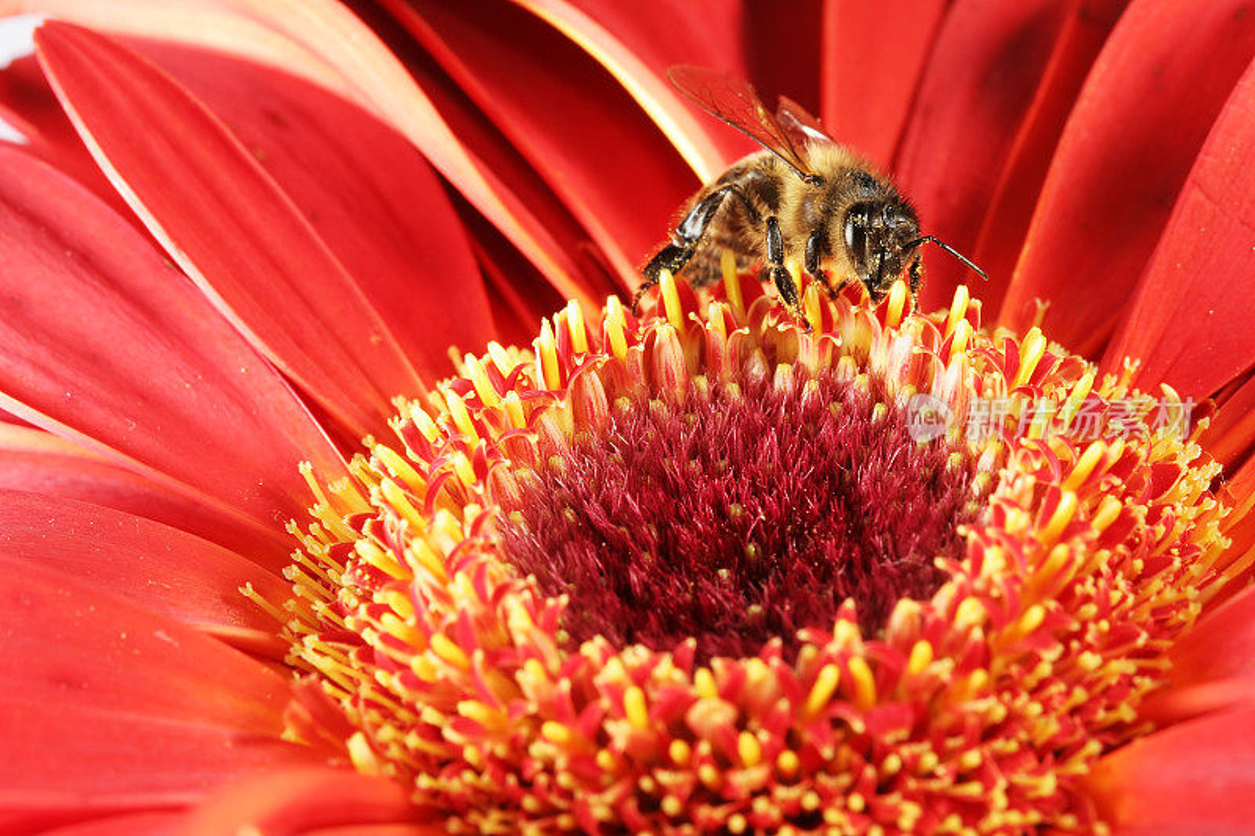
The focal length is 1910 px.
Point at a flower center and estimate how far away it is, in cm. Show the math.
Position in the image: (741, 513)
Edge pixels: (505, 541), (967, 490)
Span in the image = √((967 - 505)² + (541 - 490)²) = 465 px
Real span ≈ 1.7 cm
Distance from the camera = focal length × real span / span in the image = 1910 × 1.7 / 465 = 7.0 cm
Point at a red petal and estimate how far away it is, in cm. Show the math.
Position in the image: (229, 225)
Edge pixels: (47, 24), (389, 413)
Span in the image = √((389 - 47)² + (413 - 24)²) = 518 px
Real span ≈ 2.2 cm
Distance from the camera = focal length × real span / span in the image = 1910 × 2.2 / 518 = 8.1 cm
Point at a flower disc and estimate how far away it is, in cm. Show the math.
Position in the image: (753, 577)
Edge pixels: (283, 617), (1216, 538)
Span in the image = √((1216 - 283)² + (617 - 538)²) = 936 px
Real span ≈ 3.3 cm
Distance from the camera = focal length × real span / span in the image = 1910 × 3.3 / 936 = 6.7 cm
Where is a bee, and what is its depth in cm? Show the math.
Position in the image: (789, 204)
Edge pixels: (670, 79), (984, 276)
Span in the image = √((984 - 670)² + (276 - 79)²) = 371 px
Real span ≈ 1.5 cm
Distance from the camera = focal length × real span / span in the image = 1910 × 1.5 / 371 = 7.7 cm
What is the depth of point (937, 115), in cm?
9.1
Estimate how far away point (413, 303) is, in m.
0.089
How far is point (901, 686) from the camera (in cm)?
6.3
